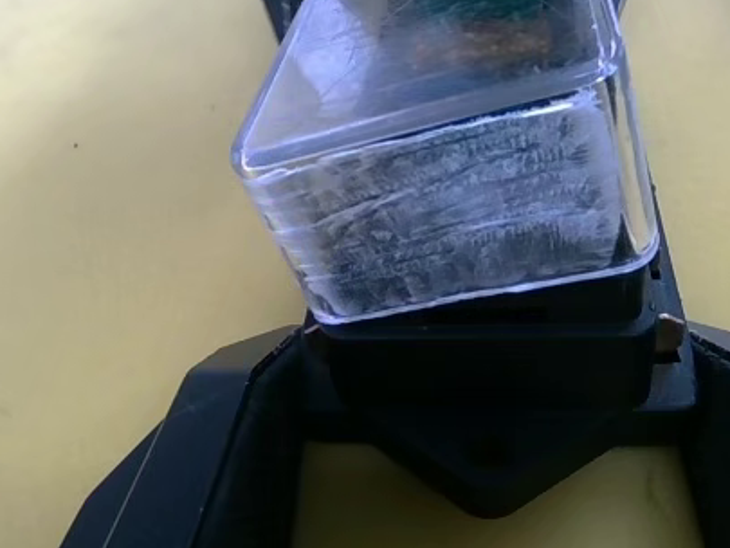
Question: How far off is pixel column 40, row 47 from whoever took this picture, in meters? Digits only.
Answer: 0.194

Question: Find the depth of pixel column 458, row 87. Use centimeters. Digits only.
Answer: 6.5

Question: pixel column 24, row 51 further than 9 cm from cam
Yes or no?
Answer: yes

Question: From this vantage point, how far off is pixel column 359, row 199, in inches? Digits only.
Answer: 2.7

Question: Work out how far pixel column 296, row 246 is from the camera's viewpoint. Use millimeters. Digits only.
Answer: 75

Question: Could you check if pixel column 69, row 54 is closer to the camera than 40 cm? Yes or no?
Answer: yes

